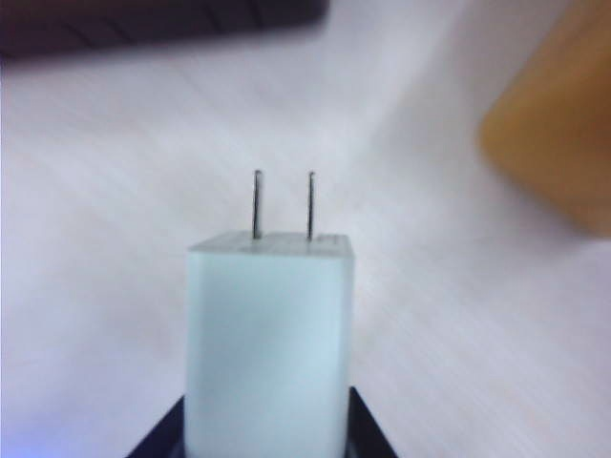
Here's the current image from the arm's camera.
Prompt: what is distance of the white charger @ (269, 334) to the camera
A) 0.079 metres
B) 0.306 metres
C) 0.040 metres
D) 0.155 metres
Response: A

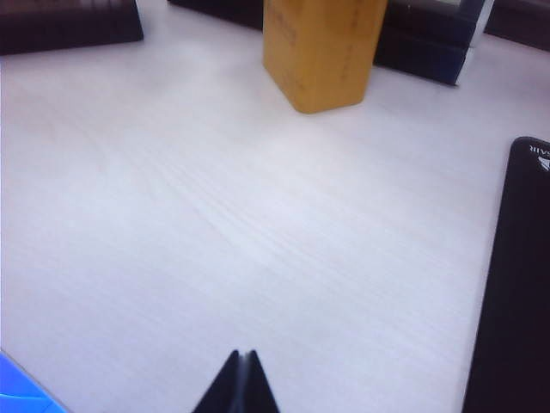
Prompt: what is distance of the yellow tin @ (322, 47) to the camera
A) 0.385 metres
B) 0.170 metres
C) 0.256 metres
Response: C

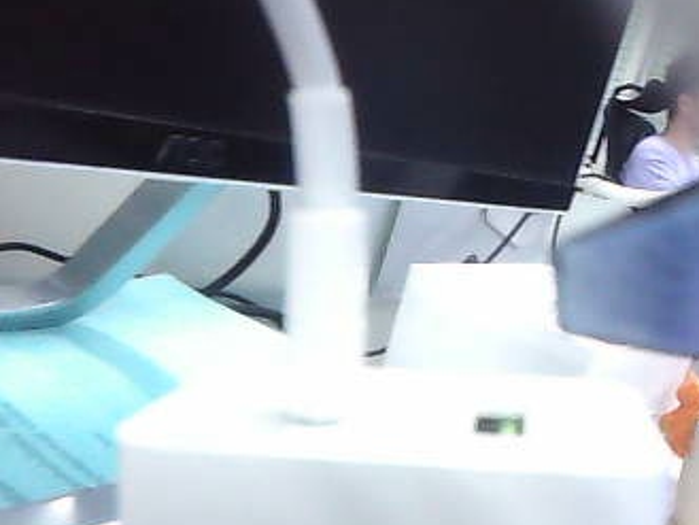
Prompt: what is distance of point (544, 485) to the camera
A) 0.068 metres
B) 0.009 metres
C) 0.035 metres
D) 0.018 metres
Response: A

